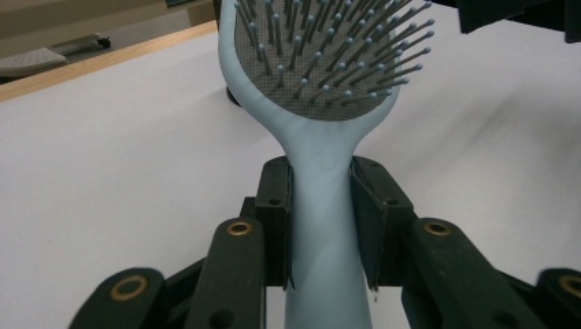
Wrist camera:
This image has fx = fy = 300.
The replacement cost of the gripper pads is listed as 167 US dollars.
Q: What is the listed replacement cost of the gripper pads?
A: The listed replacement cost of the gripper pads is 167 US dollars.
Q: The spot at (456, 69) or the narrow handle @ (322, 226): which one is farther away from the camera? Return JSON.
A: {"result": "spot at (456, 69)"}
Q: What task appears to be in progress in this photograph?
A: A gripper is grasping a hairbrush by its handle.
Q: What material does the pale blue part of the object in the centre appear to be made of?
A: Smooth plastic
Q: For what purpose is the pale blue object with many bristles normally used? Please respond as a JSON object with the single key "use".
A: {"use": "brushing and detangling hair"}
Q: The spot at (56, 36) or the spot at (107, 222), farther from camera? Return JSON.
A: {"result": "spot at (56, 36)"}
